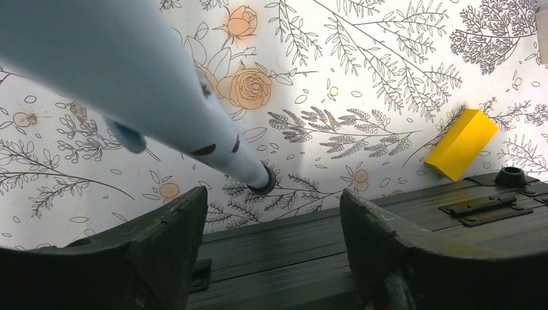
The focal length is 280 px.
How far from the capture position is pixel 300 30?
173mm

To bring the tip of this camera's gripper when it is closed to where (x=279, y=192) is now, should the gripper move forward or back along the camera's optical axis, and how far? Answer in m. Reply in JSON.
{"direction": "forward", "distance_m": 0.053}

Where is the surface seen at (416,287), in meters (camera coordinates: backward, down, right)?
(-0.067, 0.031, 0.034)

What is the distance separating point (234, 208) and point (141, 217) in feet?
0.34

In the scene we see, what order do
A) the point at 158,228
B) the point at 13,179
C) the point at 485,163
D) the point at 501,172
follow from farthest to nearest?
1. the point at 485,163
2. the point at 501,172
3. the point at 13,179
4. the point at 158,228

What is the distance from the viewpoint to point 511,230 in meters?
0.15

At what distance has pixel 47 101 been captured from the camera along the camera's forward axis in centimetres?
16.3

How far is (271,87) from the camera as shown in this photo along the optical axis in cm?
18.0

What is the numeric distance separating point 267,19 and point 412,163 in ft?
0.49

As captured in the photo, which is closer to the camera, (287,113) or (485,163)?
(287,113)

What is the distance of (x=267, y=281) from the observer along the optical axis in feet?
0.44

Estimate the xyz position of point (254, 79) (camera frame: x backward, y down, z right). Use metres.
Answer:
(-0.177, -0.050, -0.013)

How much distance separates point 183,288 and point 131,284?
44 millimetres

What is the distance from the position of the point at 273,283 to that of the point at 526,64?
24.1 cm

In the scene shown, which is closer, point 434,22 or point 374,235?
point 374,235

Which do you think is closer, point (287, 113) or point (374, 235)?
point (374, 235)

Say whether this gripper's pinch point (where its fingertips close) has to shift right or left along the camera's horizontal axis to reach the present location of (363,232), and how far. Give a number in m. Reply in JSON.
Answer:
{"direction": "right", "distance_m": 0.036}

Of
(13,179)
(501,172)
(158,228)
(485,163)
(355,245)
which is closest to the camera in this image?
(158,228)

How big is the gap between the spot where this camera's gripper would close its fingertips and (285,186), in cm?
5.3

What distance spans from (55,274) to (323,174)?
0.564ft

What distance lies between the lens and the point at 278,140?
7.52 inches

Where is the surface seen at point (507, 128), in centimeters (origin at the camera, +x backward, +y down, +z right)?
(-21.8, -2.3, 18.4)

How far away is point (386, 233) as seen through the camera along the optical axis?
0.09 m

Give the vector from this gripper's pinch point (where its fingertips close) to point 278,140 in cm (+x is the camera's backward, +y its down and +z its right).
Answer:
(-4.2, -3.1, 0.4)

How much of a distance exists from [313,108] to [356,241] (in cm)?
10.0

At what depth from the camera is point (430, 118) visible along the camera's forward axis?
0.20m

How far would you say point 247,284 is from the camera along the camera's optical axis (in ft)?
0.44
